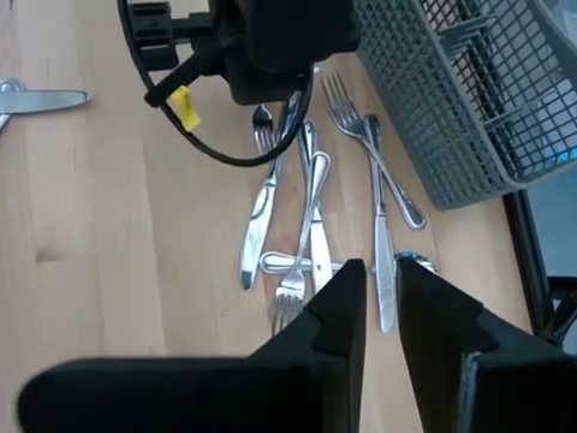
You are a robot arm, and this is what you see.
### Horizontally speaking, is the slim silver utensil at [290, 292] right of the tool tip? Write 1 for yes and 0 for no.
0

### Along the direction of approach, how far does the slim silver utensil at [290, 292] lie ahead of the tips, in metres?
About 0.231 m along the axis.

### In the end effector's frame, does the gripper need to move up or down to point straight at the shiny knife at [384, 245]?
In the end effector's frame, pointing straight at the shiny knife at [384, 245] requires the gripper to move down.

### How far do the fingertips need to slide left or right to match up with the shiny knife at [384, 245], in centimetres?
3.0 cm right, roughly.

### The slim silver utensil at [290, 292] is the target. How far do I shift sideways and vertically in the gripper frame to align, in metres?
The gripper should go 0.063 m left and 0.148 m down.

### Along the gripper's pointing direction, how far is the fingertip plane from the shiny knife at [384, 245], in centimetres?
27.5 cm ahead.

